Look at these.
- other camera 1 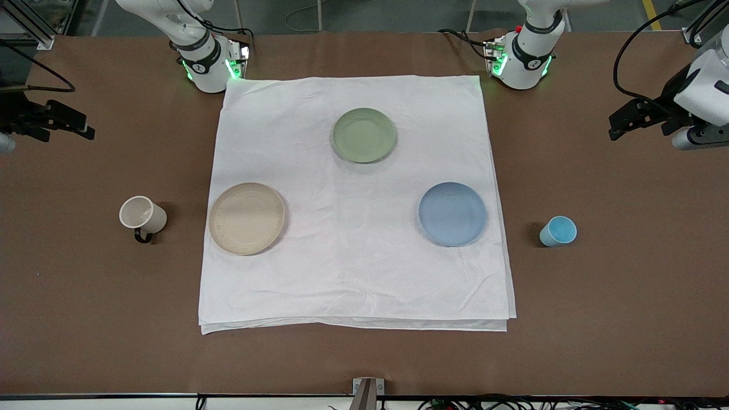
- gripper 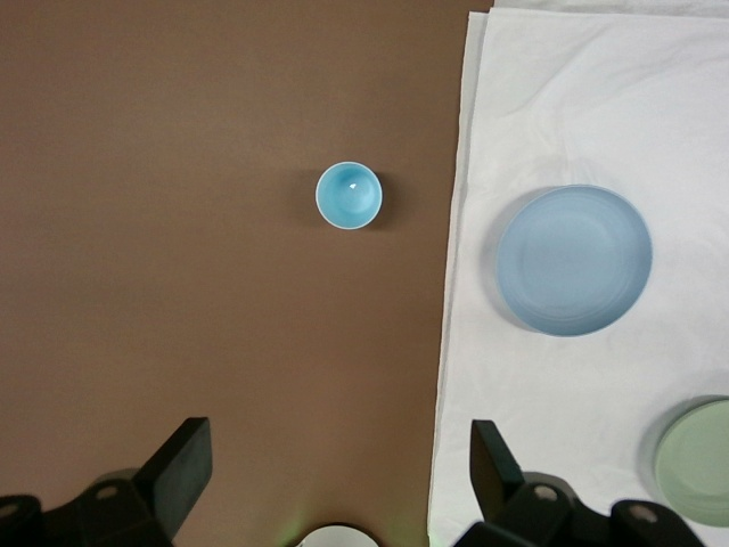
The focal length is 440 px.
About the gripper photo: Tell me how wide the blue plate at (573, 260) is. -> 0.202 m
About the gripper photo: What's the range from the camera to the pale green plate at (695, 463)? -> 0.626 m
